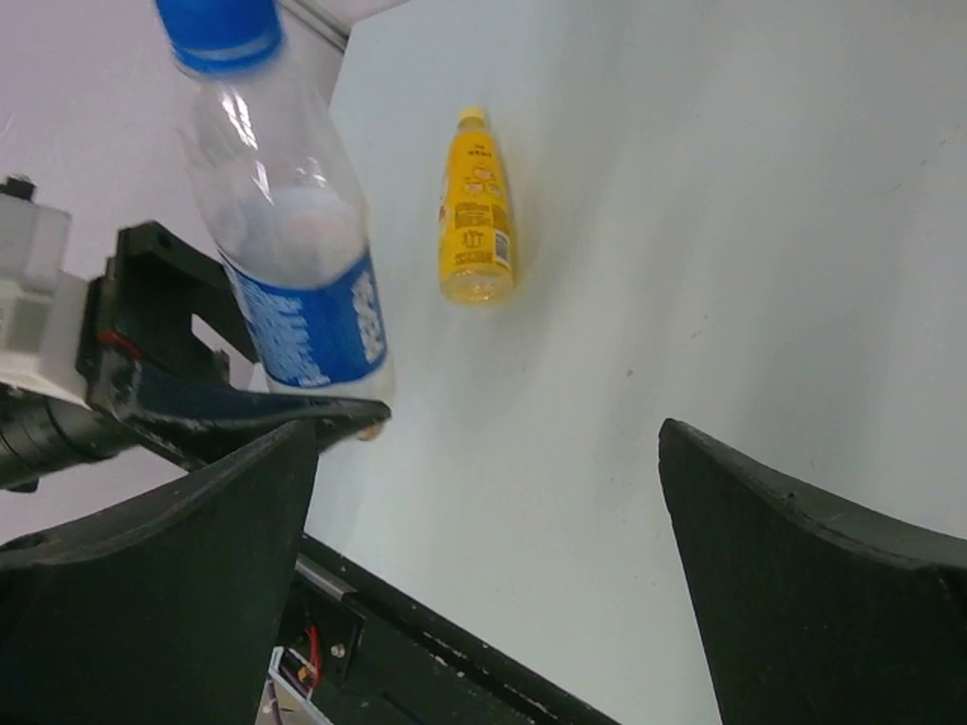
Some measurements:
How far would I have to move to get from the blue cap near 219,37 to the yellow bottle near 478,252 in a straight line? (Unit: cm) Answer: 37.3cm
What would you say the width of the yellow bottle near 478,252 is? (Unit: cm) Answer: 6.4cm
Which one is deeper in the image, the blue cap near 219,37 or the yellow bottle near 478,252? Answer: The yellow bottle
